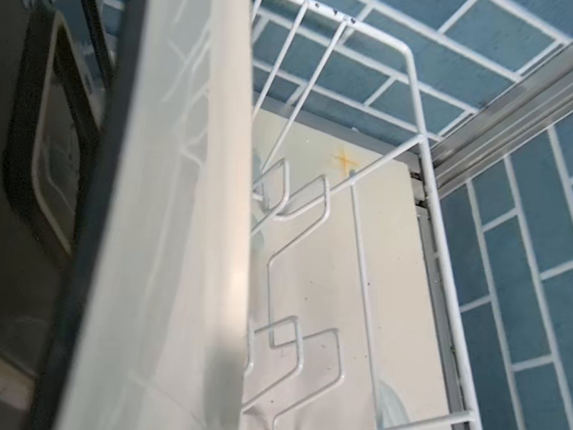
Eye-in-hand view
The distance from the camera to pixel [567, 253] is 0.427 metres.
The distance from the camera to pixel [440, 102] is 0.484 metres.
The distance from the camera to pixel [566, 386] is 0.395 metres.
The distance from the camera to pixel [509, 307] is 0.454 metres.
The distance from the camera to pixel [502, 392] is 0.435 metres.
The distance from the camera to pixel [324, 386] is 0.294 metres.
